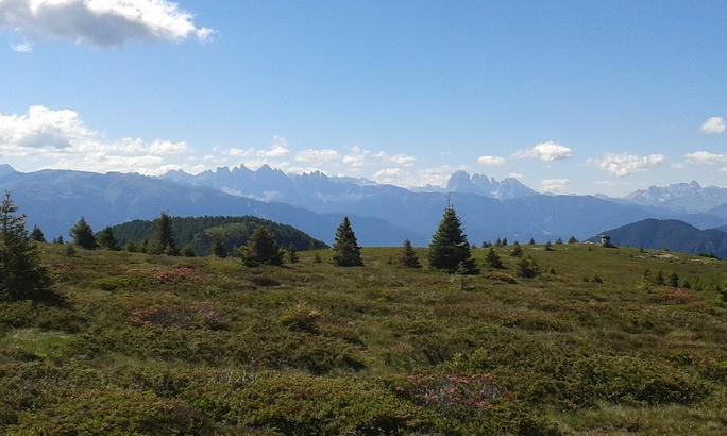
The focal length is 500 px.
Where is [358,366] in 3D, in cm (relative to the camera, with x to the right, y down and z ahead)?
(-15, 519, 1734)

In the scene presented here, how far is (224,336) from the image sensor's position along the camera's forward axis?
1949cm

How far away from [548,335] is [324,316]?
34.7 feet

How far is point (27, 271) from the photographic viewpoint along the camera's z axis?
78.8 feet

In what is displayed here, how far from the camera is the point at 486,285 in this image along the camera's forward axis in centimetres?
3966

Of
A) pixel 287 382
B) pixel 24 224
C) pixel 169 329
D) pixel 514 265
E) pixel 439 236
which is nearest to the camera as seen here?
pixel 287 382

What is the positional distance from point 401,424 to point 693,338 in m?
18.8

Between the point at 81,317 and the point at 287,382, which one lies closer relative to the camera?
the point at 287,382

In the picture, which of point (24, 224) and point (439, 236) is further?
point (439, 236)

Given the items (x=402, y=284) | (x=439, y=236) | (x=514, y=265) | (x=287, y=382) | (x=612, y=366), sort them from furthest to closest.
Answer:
(x=514, y=265) → (x=439, y=236) → (x=402, y=284) → (x=612, y=366) → (x=287, y=382)

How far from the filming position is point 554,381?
15.5m

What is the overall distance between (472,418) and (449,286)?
86.1 ft

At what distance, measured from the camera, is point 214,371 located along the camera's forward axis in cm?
1530

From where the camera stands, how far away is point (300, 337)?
19808 mm

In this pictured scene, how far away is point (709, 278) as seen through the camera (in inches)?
3062

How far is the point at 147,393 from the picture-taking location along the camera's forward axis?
12.5 m

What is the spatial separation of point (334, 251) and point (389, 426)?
52.3m

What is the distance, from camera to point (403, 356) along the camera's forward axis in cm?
1865

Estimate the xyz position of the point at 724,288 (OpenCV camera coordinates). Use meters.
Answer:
(29.10, 5.78, 39.19)

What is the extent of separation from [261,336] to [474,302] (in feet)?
51.4

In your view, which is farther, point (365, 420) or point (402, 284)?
point (402, 284)

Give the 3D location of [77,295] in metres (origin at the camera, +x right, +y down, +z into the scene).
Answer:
(-14.61, 4.01, 26.11)

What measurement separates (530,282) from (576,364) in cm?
3050
